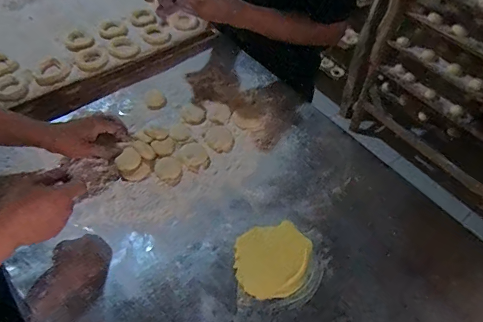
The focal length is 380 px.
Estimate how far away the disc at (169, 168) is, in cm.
69.0
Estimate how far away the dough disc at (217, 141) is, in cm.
73.6
